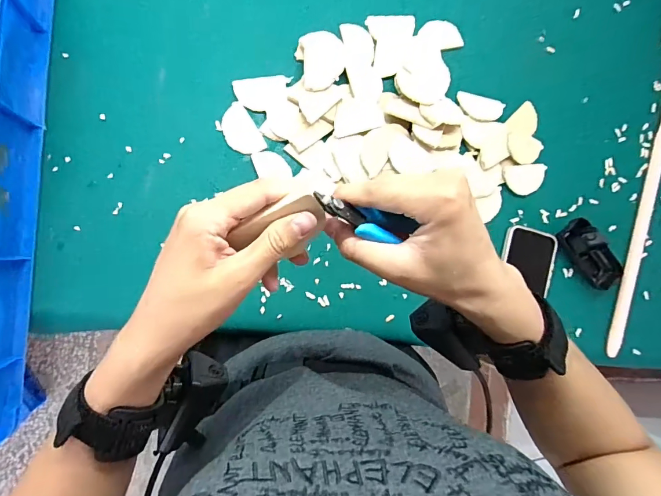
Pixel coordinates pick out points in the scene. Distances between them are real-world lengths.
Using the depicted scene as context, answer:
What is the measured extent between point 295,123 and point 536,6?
16.38 inches

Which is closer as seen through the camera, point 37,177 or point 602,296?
point 37,177

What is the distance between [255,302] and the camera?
504 millimetres

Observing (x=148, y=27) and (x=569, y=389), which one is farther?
(x=148, y=27)

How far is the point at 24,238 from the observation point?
0.441m

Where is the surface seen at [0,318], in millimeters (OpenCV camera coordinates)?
(-374, 80, 416)

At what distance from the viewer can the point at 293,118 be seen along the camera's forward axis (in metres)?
0.508

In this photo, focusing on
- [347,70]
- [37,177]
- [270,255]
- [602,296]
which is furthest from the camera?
[602,296]

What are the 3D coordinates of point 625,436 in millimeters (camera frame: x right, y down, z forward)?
(200, 128, 273)

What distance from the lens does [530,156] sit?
58.2 cm

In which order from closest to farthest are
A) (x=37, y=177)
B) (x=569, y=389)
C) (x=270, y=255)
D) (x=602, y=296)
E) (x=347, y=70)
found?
(x=270, y=255), (x=569, y=389), (x=37, y=177), (x=347, y=70), (x=602, y=296)

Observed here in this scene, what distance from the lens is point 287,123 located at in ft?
1.672

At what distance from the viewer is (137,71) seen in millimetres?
486

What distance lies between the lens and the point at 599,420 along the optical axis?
272mm

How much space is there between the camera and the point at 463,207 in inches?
8.47

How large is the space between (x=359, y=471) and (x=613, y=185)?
0.631m

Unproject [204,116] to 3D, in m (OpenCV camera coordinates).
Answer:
(-0.168, -0.175, 0.501)

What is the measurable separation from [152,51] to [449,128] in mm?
412

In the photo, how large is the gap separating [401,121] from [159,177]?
0.336 metres

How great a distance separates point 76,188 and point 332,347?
376mm

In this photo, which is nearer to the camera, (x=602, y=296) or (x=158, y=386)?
(x=158, y=386)

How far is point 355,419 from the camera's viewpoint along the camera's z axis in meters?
0.240

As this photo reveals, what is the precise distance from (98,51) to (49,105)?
0.302ft
